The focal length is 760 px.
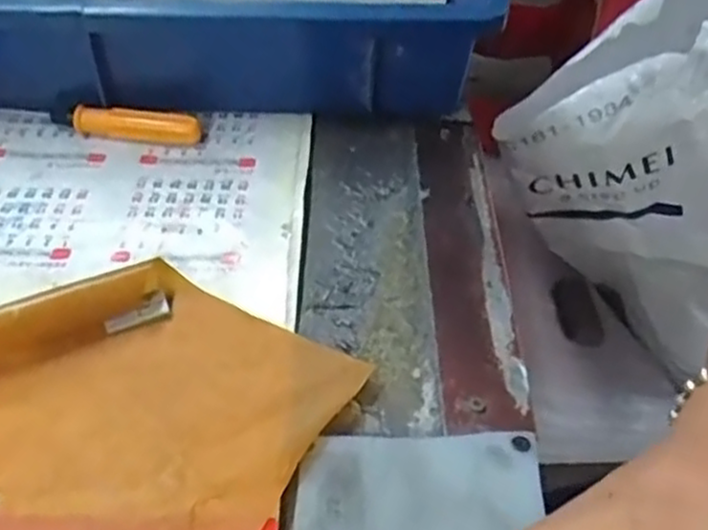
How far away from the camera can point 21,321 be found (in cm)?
31.4

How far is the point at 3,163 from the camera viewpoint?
413mm

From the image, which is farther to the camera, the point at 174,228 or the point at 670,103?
the point at 670,103

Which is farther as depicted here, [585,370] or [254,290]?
[585,370]

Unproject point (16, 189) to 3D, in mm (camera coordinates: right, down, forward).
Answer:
(-177, -39, 401)

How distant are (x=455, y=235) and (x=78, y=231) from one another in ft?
0.617

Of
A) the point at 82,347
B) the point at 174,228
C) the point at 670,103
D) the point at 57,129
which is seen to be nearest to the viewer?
the point at 82,347

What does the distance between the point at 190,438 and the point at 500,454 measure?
0.122m

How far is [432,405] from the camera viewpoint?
1.051 ft

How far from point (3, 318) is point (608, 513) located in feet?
0.788

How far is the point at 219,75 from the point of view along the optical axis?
0.433m

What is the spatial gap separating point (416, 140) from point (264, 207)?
3.99 inches

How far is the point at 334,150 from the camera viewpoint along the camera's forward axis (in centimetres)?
43.2

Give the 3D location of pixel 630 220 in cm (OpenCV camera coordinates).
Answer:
(29.6, -4.8, 81.7)

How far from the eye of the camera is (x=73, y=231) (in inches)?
15.00

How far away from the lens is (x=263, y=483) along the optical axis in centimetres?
28.8

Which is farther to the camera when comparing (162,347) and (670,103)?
(670,103)

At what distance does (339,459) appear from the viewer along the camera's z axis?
0.293 metres

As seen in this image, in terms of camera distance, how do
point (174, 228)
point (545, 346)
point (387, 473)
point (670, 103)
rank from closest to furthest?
point (387, 473)
point (174, 228)
point (670, 103)
point (545, 346)

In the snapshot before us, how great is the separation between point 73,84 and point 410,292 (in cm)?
21.8

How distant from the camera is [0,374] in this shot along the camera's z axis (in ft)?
1.062

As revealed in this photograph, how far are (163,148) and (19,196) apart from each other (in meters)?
0.079

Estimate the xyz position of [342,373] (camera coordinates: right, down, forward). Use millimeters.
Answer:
(-5, 45, 320)
